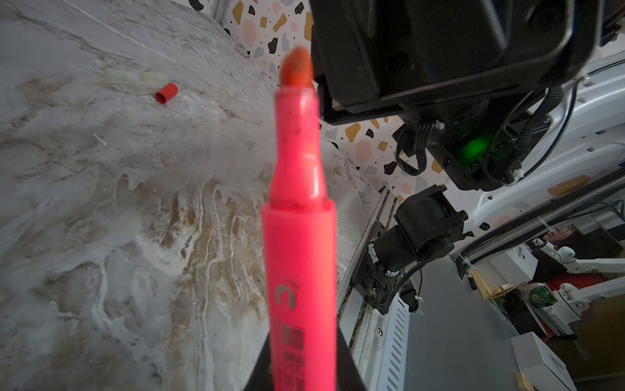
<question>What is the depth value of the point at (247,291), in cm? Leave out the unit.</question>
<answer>23.3</answer>
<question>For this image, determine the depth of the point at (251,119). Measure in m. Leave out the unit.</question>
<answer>0.443</answer>
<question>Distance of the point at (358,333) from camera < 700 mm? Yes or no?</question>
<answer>yes</answer>
